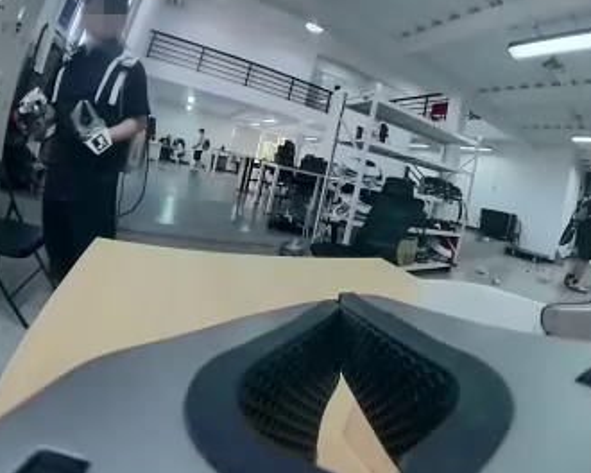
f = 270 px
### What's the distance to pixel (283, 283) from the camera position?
Looks like 28.3 inches.

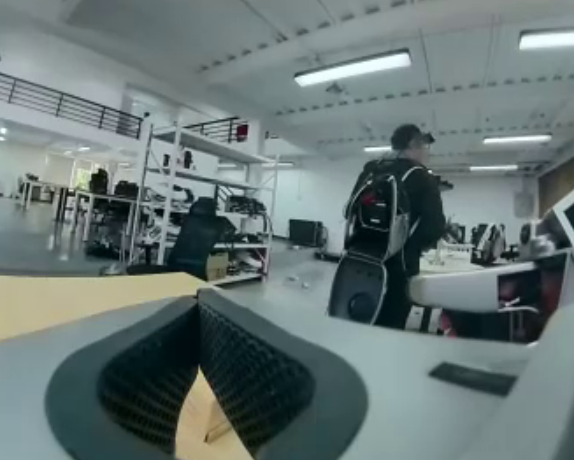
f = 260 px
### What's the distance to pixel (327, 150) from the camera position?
Looks like 206.1 inches.

